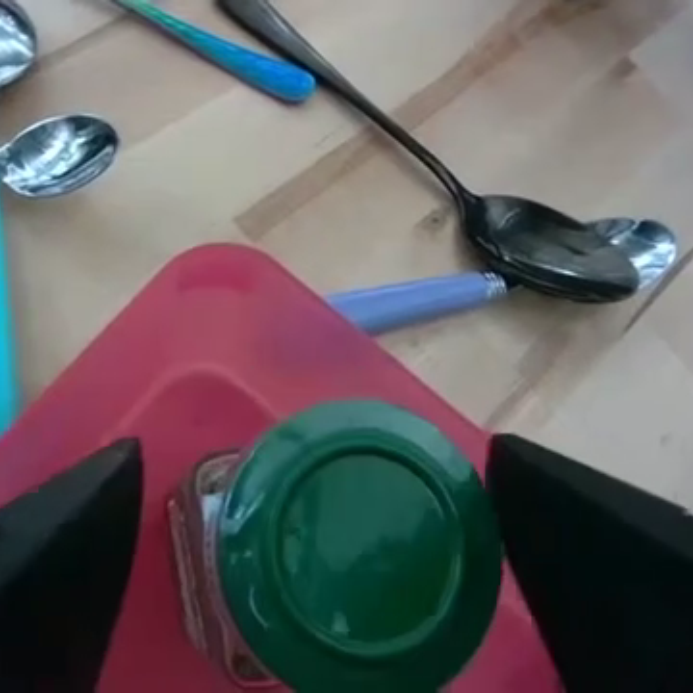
Is it false that the pink tray seen at <137, 416> sits right of the photo's centre? Answer: yes
Which side edge of the frame is the pink tray seen at <137, 416> farthest from: right or left? Answer: right
